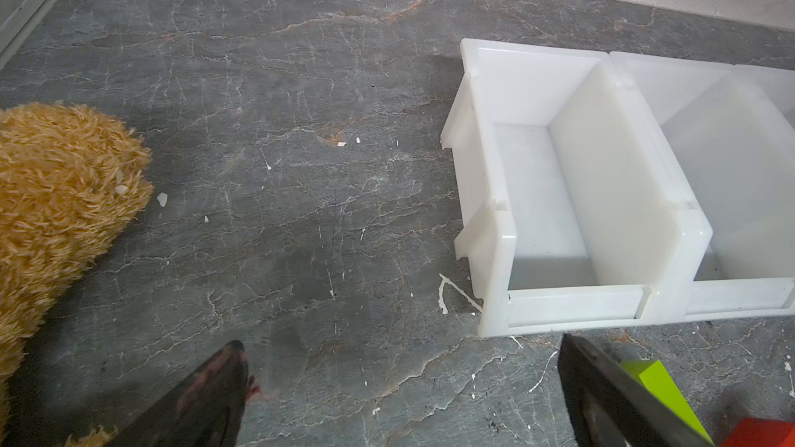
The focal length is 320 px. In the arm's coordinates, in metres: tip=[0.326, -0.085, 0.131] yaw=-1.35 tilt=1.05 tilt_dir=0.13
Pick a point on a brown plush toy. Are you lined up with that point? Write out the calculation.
Brown plush toy: pixel (50, 188)
Spot straight below the gripper: (377, 385)
Offset right in the image ≈ -0.152 m
Offset up in the image ≈ 0.065 m
Image right, in the arm's axes = (cos(yaw), sin(yaw)) = (cos(-1.35), sin(-1.35)) = (0.219, -0.976)
Image up, in the arm's axes = (-sin(yaw), cos(yaw)) = (0.976, 0.219)
Move = offset right · image right + offset up · image up = -0.152 · (0.219, -0.976) + 0.065 · (0.976, 0.219) = (0.030, 0.163) m
Target = tip + move = (0.326, -0.085) + (0.030, 0.163) = (0.356, 0.078) m
Distance to move = √(0.030² + 0.163²) = 0.166 m
Lined up (within 0.02 m)? 0.166 ≥ 0.02, so no
